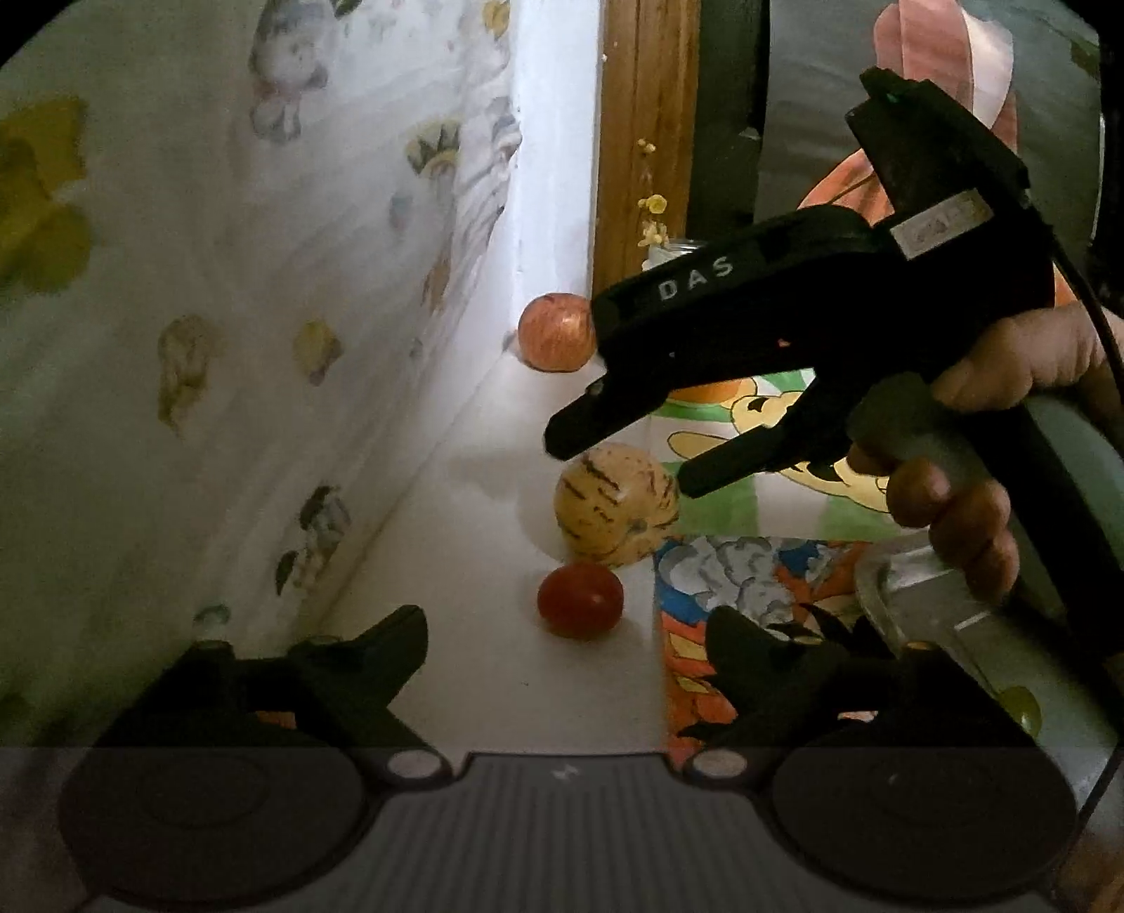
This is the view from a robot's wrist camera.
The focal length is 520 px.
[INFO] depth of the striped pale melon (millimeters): 202
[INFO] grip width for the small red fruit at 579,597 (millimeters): 32
